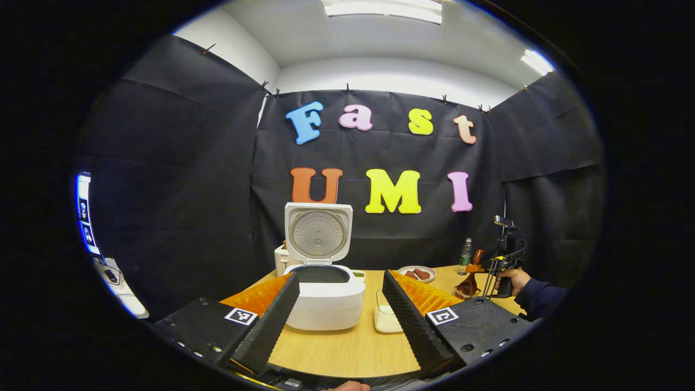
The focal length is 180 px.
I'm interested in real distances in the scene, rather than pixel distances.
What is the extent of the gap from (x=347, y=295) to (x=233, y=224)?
32.76 inches

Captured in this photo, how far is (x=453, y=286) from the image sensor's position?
59.8cm

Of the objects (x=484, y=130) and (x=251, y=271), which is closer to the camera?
(x=251, y=271)

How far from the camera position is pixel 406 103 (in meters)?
1.11

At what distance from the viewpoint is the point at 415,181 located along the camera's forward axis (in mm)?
1070

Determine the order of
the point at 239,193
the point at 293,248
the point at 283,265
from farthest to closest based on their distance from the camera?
the point at 239,193 → the point at 283,265 → the point at 293,248

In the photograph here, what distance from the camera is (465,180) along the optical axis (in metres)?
1.03

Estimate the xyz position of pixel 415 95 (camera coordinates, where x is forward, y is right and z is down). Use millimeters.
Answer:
(1107, 534, -901)

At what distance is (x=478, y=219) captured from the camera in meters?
1.00

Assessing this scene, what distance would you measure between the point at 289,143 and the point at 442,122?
1.14m

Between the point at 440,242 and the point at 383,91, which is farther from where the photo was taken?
the point at 383,91

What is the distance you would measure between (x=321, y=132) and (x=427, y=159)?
747mm

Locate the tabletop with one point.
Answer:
(348, 349)

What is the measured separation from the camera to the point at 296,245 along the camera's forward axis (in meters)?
0.58

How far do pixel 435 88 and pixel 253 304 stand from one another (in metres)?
1.79

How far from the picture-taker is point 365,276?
81.9 centimetres

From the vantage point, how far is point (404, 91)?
114.3 cm

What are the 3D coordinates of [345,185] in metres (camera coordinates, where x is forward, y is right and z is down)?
(1.077, -0.015, -0.073)
